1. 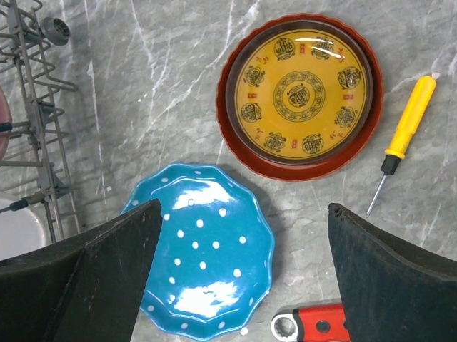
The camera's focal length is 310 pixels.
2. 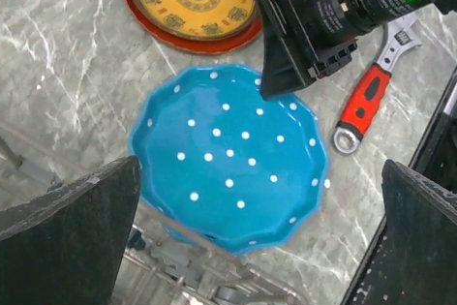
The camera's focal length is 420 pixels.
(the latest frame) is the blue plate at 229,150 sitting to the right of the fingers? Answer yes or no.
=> no
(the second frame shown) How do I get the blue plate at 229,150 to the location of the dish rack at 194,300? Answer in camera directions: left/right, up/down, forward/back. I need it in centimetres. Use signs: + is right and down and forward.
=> [-2.4, +12.9, -5.6]
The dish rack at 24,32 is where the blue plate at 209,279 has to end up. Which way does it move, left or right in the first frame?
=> left
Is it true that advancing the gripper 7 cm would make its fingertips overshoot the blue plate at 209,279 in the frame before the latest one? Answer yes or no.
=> yes
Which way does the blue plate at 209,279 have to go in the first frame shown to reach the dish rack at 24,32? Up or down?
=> up
